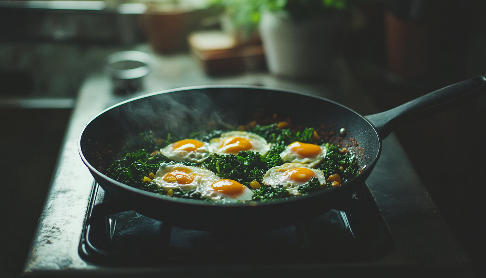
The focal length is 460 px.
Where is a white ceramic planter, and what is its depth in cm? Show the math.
Location: (300, 43)
Opposite edges: (263, 43), (334, 43)
Apparent size = 334 − 263 = 71 px
Physical size ≈ 11.0 cm
Depth = focal length × physical size ÷ apparent size = 460 × 11.0 ÷ 71 = 71.3 cm
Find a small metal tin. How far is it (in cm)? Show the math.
Location: (128, 71)
Opposite edges: (117, 94), (137, 51)
Apparent size = √((137 − 117)² + (94 − 51)²) = 47 px
Physical size ≈ 7.3 cm
Depth = focal length × physical size ÷ apparent size = 460 × 7.3 ÷ 47 = 71.4 cm
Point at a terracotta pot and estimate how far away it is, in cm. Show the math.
Location: (165, 30)
Opposite edges: (152, 10), (178, 49)
Apparent size = √((178 − 152)² + (49 − 10)²) = 47 px
Physical size ≈ 8.5 cm
Depth = focal length × physical size ÷ apparent size = 460 × 8.5 ÷ 47 = 83.2 cm
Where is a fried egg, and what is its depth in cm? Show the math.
Location: (183, 177)
Opposite edges: (155, 176), (219, 178)
Apparent size = √((219 − 155)² + (178 − 176)²) = 64 px
Physical size ≈ 6.3 cm
Depth = focal length × physical size ÷ apparent size = 460 × 6.3 ÷ 64 = 45.3 cm
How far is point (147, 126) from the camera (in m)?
0.515
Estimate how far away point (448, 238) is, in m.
0.405
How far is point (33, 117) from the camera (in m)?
0.724
